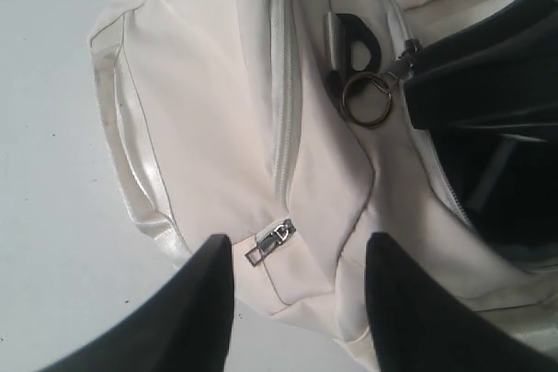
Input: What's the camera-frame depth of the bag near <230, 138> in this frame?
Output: 30.5 centimetres.
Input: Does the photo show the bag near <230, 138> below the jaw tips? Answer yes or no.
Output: No.
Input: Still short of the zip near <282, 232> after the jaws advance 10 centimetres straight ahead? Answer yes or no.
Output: Yes.
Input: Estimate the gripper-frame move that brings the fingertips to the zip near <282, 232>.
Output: Shift 0.8 centimetres to the left, 8.6 centimetres down and 15.7 centimetres forward.
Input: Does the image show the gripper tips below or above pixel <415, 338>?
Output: The gripper tips appear above pixel <415, 338> in the image.
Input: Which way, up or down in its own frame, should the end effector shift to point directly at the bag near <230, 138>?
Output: The gripper should go down.
